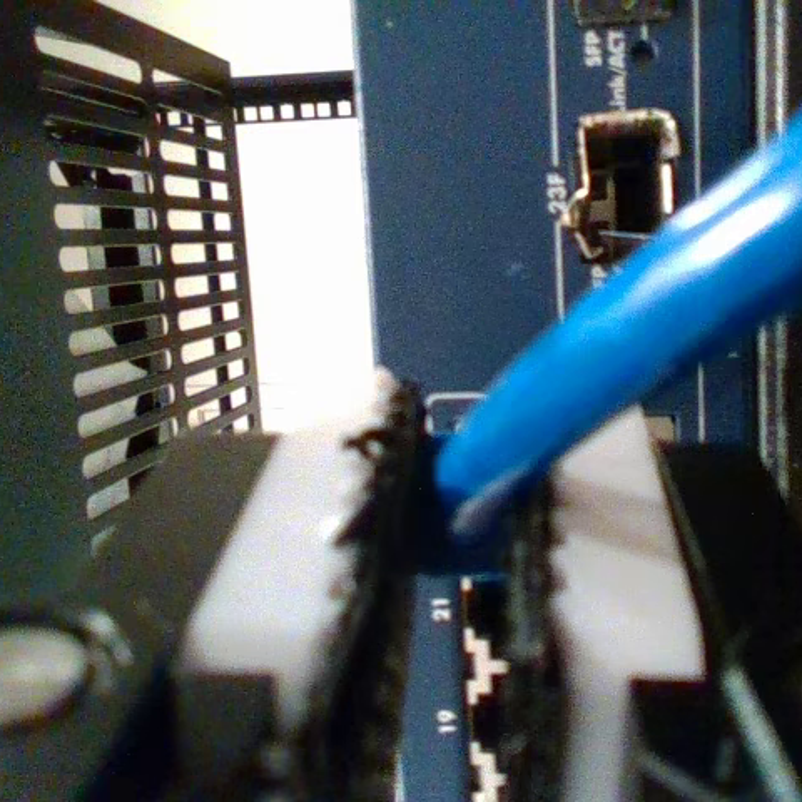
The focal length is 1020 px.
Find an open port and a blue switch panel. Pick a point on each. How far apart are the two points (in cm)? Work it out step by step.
Open port: at (622, 167), depth ~ 12.0 cm
Blue switch panel: at (470, 219), depth ~ 12.2 cm
Offset across the image ~ 1.9 cm
Depth offset = 12.2 - 12.0 = 0.2 cm
Distance = sqrt(offset across the image**2 + depth offset**2) = sqrt(1.9**2 + 0.2**2) = 1.9 cm
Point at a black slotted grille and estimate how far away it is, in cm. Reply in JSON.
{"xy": [136, 269], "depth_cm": 40.7}
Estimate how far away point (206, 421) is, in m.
0.487
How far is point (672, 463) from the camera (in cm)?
8.9
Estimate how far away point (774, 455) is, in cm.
11.4
